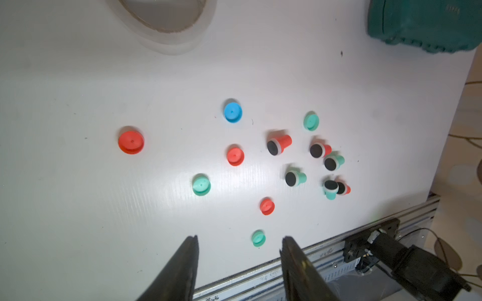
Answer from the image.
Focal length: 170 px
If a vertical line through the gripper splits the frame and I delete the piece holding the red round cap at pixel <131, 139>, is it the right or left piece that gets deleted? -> left
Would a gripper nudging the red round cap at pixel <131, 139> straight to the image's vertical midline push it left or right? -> right
